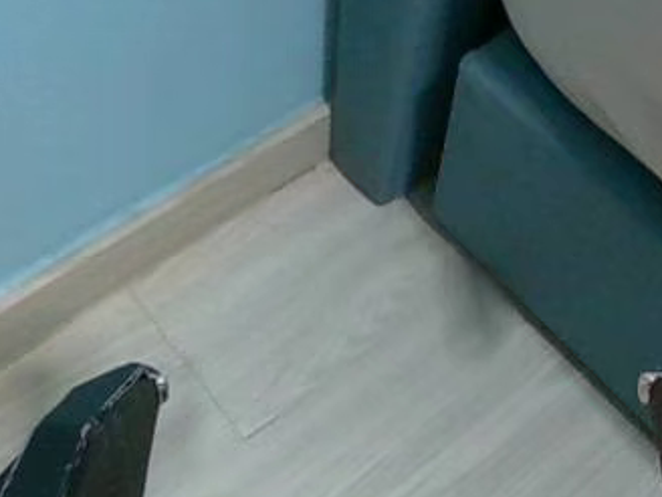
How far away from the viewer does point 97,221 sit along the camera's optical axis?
68.3 centimetres

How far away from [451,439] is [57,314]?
34.7 cm

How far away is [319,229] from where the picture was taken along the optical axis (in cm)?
77.2

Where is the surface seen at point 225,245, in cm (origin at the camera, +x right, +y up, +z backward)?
(-9.7, 0.2, -75.7)

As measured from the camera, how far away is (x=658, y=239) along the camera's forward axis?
1.648 ft

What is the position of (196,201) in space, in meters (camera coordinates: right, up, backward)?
(-0.119, 0.041, -0.738)

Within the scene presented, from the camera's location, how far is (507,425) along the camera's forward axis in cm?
67.4

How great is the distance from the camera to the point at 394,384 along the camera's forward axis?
69.1 cm

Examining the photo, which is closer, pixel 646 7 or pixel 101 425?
pixel 101 425

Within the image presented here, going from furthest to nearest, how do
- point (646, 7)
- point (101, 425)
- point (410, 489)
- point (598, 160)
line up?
point (410, 489), point (598, 160), point (646, 7), point (101, 425)

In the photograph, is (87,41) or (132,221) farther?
(132,221)

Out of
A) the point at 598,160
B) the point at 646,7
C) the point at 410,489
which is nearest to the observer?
the point at 646,7

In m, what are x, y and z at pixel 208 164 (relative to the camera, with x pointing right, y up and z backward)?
(-0.108, 0.073, -0.736)

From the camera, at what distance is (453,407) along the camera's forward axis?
0.682 m

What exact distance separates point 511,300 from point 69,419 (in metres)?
0.683

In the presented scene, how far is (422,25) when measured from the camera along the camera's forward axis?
576 millimetres

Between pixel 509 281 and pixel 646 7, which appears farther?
pixel 509 281

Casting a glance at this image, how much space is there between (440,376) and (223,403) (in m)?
0.185

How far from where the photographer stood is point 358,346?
70.9 cm

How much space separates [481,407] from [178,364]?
25.7cm

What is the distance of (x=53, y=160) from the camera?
592 millimetres

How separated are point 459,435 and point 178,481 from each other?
228mm

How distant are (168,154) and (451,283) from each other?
0.898ft
